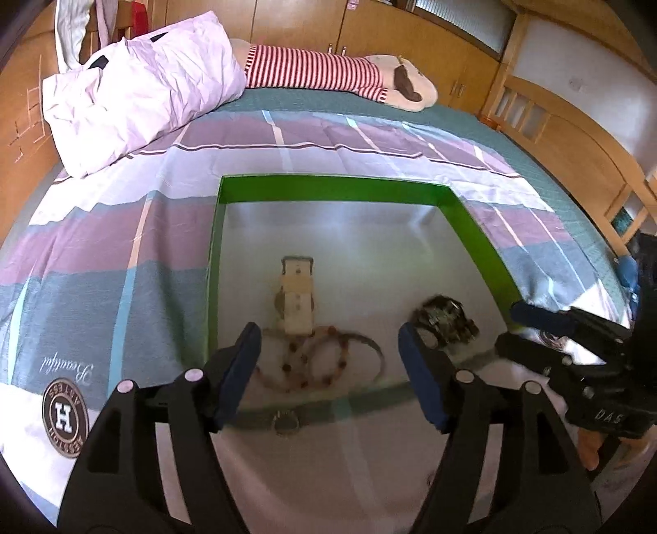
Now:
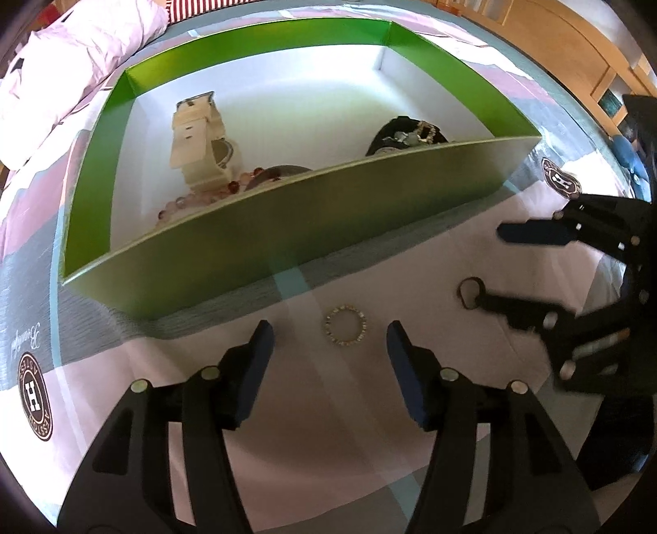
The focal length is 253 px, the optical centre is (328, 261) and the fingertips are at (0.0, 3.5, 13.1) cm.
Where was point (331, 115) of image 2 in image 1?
[386, 278]
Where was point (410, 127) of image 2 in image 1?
[441, 304]
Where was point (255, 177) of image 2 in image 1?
[330, 333]
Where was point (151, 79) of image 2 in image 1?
[245, 193]
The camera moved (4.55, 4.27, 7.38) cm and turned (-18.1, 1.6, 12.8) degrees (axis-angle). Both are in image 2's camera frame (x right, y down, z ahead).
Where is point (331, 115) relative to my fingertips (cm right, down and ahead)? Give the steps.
In image 1: (386, 278)
Lens distortion: too large to triangulate
Depth ≈ 18.9 cm
Right of the camera ≈ 0.3 cm
Down from the camera ≈ -12.4 cm
From the fingertips = (right, down, depth) - fingertips = (0.3, -12.4, 18.9) - (0.0, 3.5, 13.1) = (0.3, -15.9, 5.8) cm
Would closing now pinch that exact spot? no
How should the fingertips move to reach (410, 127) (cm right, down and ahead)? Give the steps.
In image 1: (441, 304)
Lens distortion: too large to triangulate
Depth ≈ 16.0 cm
Right of the camera ≈ 6.0 cm
Down from the camera ≈ -9.8 cm
From the fingertips = (right, down, depth) - fingertips = (6.0, -9.8, 16.0) - (0.0, 3.5, 13.1) = (6.0, -13.3, 2.9) cm
Would closing now pinch that exact spot? no
